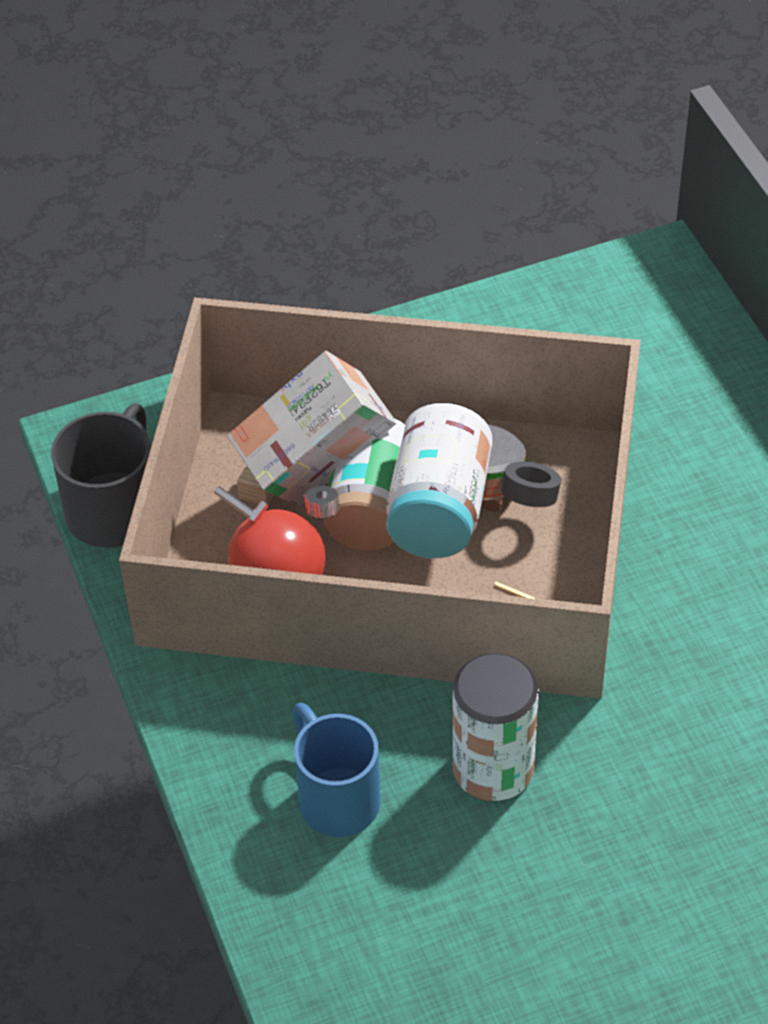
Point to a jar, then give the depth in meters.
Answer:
[438,481], 1.811 meters

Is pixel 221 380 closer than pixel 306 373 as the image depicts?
No

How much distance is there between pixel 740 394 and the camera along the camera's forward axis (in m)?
2.055

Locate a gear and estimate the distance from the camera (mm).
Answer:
(322, 501), 1878 mm

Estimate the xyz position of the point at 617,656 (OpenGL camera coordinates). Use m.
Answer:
(0.198, -0.123, -1.873)

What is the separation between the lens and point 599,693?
72.48 inches

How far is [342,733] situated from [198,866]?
0.155 metres

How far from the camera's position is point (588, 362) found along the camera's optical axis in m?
1.959

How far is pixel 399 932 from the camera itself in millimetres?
1714

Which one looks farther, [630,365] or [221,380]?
[221,380]

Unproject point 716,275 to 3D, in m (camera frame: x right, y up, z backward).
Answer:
(0.324, 0.231, -2.152)

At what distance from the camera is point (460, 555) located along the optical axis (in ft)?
6.366

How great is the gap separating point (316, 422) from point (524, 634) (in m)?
0.261

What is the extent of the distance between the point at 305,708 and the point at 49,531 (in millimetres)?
1151

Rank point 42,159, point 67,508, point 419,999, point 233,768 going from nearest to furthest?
point 419,999 → point 233,768 → point 67,508 → point 42,159

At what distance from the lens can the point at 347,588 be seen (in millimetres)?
1780

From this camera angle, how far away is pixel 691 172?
2.144m

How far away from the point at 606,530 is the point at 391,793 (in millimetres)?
328

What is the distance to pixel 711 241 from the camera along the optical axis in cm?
214.9
